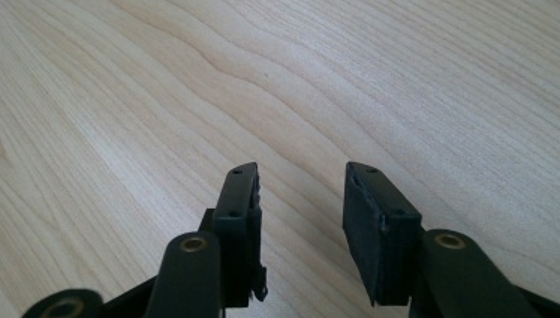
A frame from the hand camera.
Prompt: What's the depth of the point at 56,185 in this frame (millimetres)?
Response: 155

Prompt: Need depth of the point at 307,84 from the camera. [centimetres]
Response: 14.5

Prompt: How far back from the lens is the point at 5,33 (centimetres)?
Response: 18.4

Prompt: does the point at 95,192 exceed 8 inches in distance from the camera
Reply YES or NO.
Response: NO

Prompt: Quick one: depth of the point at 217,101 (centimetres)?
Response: 15.1

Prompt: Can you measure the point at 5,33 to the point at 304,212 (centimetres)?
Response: 19.8

